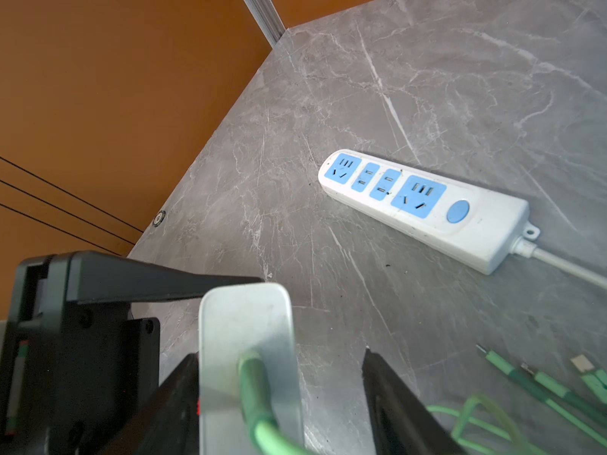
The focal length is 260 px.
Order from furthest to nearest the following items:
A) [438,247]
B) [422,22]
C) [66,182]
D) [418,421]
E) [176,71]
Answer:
[176,71] → [66,182] → [422,22] → [438,247] → [418,421]

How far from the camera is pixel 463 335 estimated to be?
0.20m

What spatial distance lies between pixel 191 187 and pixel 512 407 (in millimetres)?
551

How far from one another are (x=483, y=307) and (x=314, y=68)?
460 mm

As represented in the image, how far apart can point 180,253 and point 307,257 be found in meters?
0.26

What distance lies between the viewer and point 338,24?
515 millimetres

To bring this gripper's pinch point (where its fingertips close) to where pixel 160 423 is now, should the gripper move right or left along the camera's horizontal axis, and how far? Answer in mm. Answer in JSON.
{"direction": "left", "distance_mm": 30}

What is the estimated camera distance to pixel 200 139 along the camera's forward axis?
63.6cm

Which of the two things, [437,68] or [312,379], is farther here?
[437,68]

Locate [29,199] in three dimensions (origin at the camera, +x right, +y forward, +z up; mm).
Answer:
(-528, 444, 50)

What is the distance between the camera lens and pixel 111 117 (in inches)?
19.54

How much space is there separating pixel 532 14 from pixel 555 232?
0.25 m

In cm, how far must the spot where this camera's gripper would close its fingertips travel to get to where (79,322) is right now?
8.8

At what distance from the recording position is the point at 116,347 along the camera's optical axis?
0.12 meters

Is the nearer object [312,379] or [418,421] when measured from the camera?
[418,421]

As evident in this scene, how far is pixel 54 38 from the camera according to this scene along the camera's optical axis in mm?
407

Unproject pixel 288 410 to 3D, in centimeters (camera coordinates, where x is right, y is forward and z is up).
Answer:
(-0.5, 8.1, -5.3)

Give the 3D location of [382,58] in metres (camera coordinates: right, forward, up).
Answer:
(0.118, 0.393, 0.238)

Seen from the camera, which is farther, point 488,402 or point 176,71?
point 176,71

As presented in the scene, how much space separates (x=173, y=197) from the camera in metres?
0.56

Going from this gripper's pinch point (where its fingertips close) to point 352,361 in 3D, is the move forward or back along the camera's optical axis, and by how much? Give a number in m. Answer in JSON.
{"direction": "forward", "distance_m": 0.130}

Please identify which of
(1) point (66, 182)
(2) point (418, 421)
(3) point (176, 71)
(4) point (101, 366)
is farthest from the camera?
(3) point (176, 71)

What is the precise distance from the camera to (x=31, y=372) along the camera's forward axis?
8.8 centimetres

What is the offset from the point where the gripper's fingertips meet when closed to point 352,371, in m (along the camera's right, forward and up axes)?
(0.048, 0.127, -0.064)

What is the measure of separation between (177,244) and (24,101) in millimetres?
354

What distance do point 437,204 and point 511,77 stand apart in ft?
0.55

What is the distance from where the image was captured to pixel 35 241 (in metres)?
0.47
